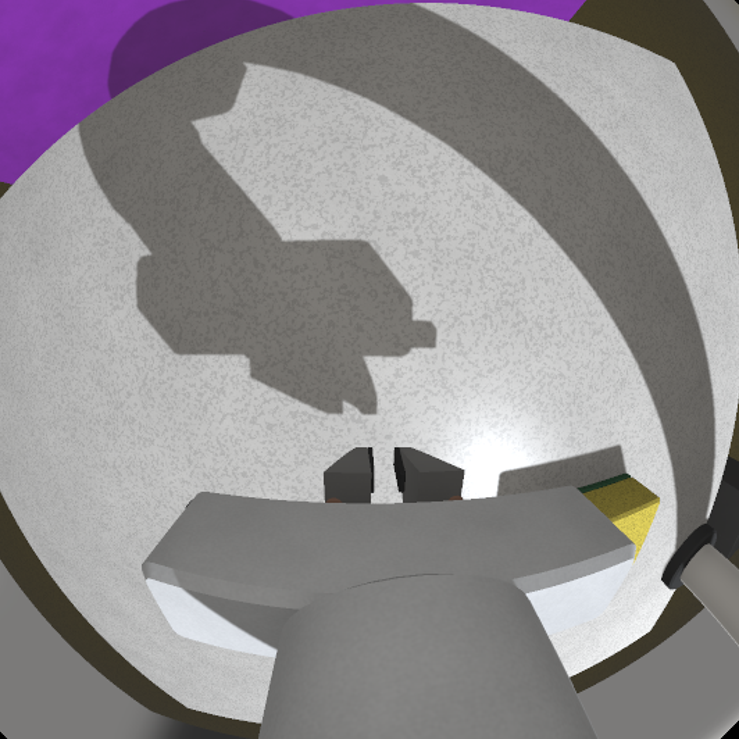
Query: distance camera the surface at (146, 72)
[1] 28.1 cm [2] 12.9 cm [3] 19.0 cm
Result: 3
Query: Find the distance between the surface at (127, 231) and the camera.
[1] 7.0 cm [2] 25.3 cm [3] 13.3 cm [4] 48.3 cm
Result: 3
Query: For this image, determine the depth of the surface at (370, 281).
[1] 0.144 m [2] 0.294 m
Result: 1
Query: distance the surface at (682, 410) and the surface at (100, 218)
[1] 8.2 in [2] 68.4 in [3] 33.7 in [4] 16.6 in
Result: 4
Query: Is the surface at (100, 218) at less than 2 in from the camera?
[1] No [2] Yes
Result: 1
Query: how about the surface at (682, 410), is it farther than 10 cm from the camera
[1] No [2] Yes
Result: 2
